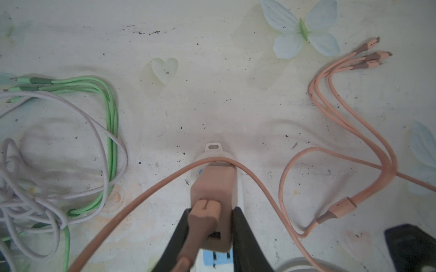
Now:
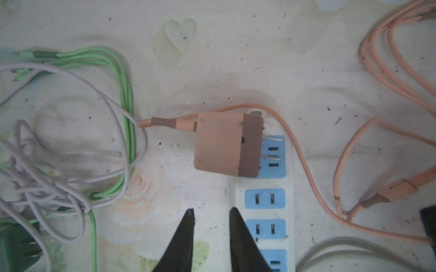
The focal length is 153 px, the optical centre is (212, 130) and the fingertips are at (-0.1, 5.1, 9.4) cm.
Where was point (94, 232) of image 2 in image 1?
[68, 250]
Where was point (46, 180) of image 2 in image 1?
[27, 195]
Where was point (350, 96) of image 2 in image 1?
[303, 126]
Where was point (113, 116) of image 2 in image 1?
[97, 138]
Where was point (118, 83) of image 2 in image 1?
[105, 107]
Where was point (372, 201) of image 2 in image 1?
[324, 217]
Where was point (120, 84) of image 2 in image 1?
[107, 109]
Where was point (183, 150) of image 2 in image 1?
[160, 169]
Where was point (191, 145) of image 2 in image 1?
[169, 165]
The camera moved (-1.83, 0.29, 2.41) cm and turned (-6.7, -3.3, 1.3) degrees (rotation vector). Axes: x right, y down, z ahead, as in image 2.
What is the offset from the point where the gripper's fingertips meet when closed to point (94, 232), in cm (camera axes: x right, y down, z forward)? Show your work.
Match in image 1: (68, 250)
Lens distortion: small, but non-square pixels can throw off triangulation
Estimated depth ≈ 14.7 cm
Right of the camera ≈ -11.3 cm
Down from the camera ≈ 9.1 cm
From the fingertips = (right, down, depth) − fingertips = (-11.3, 9.1, 14.7) − (-0.1, 5.1, 9.4) = (-11.2, 4.0, 5.3) cm
If I closed now, would that point be between the fingertips? no
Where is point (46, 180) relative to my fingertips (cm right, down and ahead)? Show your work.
Match in image 1: (27, 195)
Lens distortion: small, but non-square pixels can throw off triangulation
Estimated depth ≈ 12.0 cm
Right of the camera ≈ -13.0 cm
Down from the camera ≈ 3.6 cm
From the fingertips = (right, down, depth) − fingertips = (-13.0, 3.6, 12.0) − (-0.1, 5.1, 9.4) = (-12.9, -1.5, 2.6) cm
If I closed now, would that point be between the fingertips? no
